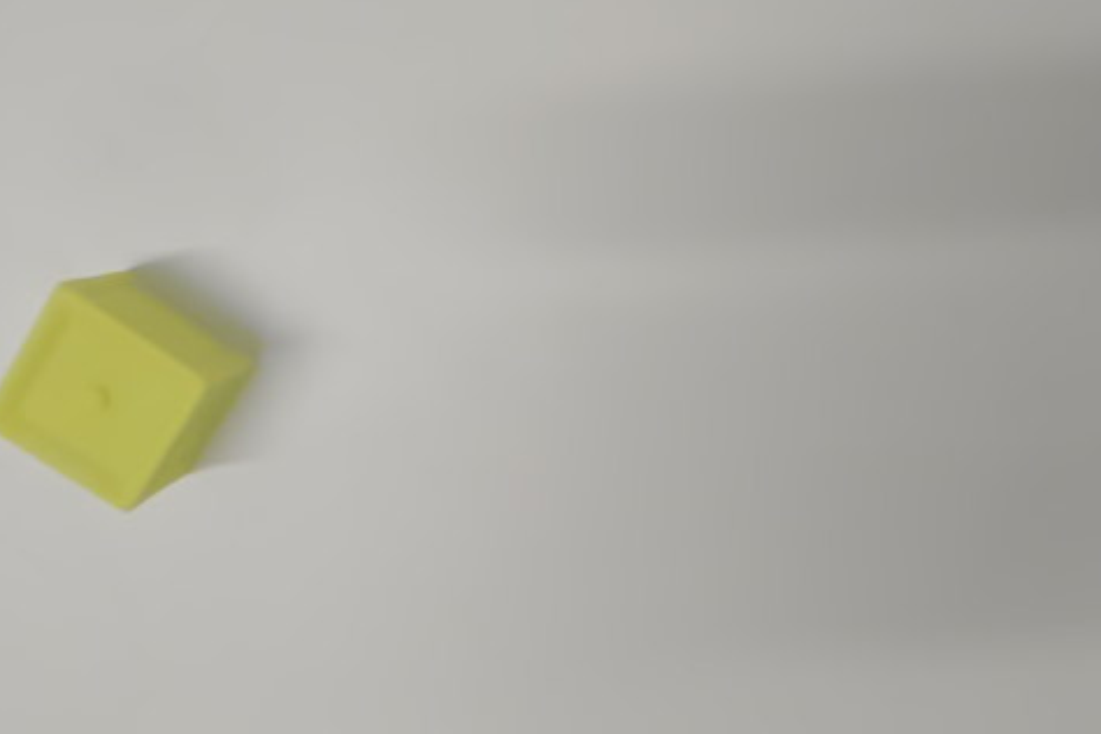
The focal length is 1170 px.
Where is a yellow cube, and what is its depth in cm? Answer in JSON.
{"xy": [119, 391], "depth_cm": 38.1}
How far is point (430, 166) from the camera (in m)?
0.414
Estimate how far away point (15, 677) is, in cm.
46.2
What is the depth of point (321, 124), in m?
0.410
